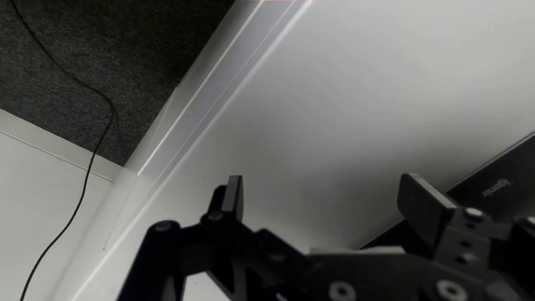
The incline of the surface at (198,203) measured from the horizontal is 0 deg.
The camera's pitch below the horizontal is 55 deg.
